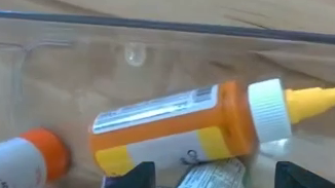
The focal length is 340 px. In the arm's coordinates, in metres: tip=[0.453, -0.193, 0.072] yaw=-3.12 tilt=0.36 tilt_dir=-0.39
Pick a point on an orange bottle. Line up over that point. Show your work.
Orange bottle: pixel (182, 130)
Where the gripper would land: (244, 147)
Error right in the picture ≈ -0.028 m
Error up in the picture ≈ 0.007 m
Picture right, in the arm's axes = (cos(yaw), sin(yaw)) = (cos(-3.12), sin(-3.12)) = (-1.000, -0.022)
Picture up, in the arm's axes = (-sin(yaw), cos(yaw)) = (0.022, -1.000)
Move = error right × picture right + error up × picture up = -0.028 × (-1.000, -0.022) + 0.007 × (0.022, -1.000) = (0.028, -0.006) m
Goal = tip + move = (0.453, -0.193) + (0.028, -0.006) = (0.481, -0.199) m
Distance to move = √(0.028² + (-0.006)²) = 0.029 m
Lined up to begin with (within 0.02 m)? 0.029 ≥ 0.02, so no
